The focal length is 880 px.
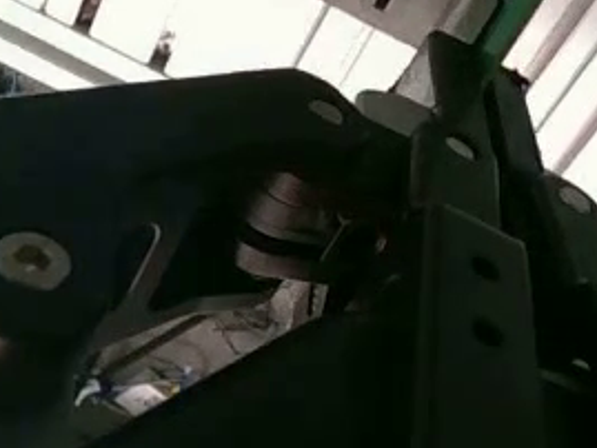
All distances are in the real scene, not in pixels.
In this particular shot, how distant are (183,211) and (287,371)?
0.091 ft

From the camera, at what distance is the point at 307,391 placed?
81 mm

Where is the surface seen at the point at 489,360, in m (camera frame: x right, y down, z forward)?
(0.018, 0.013, 0.082)

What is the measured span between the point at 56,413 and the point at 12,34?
0.399 meters

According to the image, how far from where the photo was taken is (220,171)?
0.103 meters

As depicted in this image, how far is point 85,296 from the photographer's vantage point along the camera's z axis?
0.257 ft

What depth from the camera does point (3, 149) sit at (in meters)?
0.088

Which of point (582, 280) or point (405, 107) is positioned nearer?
point (582, 280)

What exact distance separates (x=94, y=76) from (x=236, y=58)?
0.246ft

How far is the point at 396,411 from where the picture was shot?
0.263ft

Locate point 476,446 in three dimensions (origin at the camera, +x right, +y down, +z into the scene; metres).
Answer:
(0.015, 0.018, 0.072)

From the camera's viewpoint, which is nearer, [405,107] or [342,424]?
[342,424]

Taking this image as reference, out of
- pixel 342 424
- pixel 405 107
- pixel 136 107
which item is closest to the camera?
pixel 342 424

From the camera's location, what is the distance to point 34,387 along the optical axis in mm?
77

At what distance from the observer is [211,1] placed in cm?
41.4

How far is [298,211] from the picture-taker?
11.5 cm

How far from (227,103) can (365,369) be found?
0.131 feet

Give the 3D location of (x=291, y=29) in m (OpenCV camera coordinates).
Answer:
(-0.003, -0.092, 0.415)

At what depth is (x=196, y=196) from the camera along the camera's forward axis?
0.103 m

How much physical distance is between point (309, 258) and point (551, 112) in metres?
0.328

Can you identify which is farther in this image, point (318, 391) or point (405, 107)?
point (405, 107)

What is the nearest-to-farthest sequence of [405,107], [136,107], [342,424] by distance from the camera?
[342,424] < [136,107] < [405,107]
